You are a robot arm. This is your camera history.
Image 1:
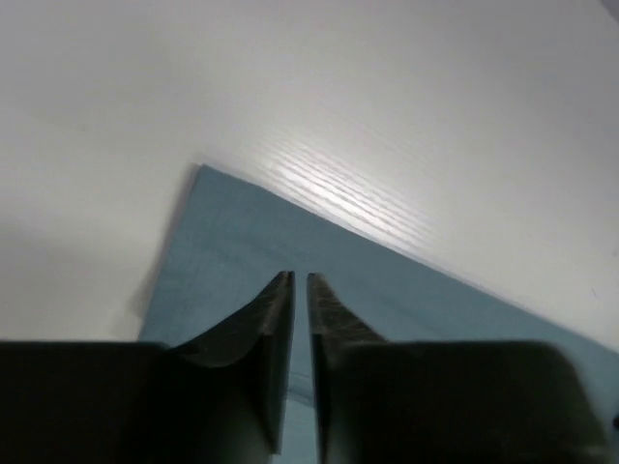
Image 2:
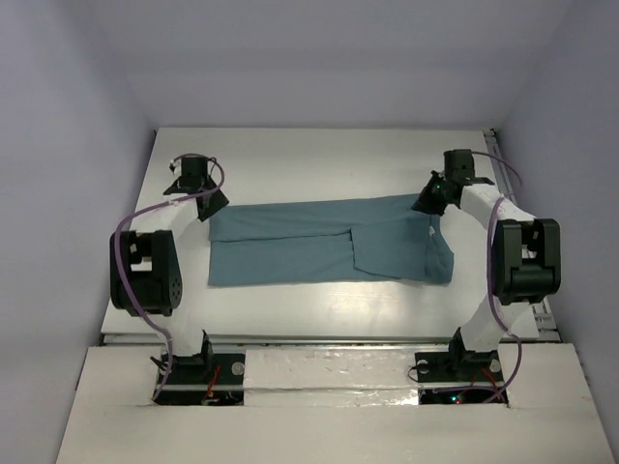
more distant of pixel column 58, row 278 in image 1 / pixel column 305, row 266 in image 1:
pixel column 305, row 266 in image 1
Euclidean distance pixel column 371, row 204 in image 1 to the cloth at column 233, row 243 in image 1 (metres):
0.112
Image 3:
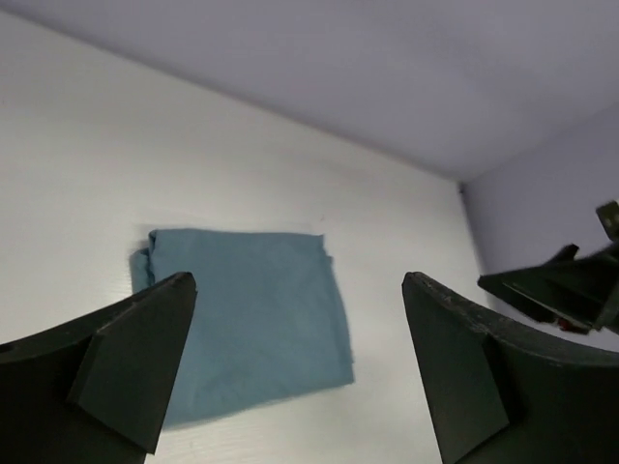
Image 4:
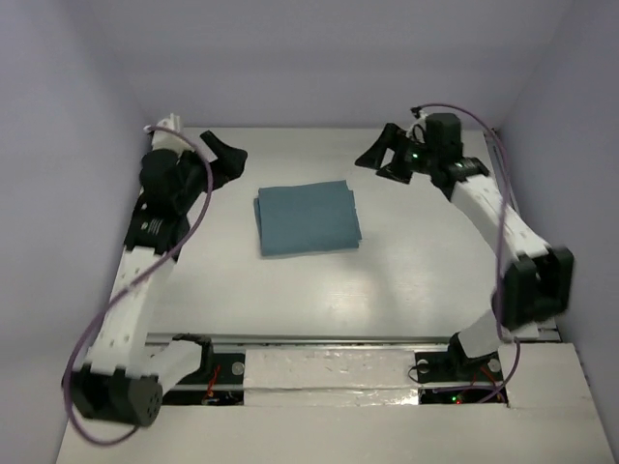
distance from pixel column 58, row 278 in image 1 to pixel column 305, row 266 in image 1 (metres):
0.161
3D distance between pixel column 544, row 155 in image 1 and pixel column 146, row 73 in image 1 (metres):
0.350
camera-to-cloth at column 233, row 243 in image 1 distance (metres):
0.266
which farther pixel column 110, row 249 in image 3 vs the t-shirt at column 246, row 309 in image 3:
t-shirt at column 246, row 309 in image 3
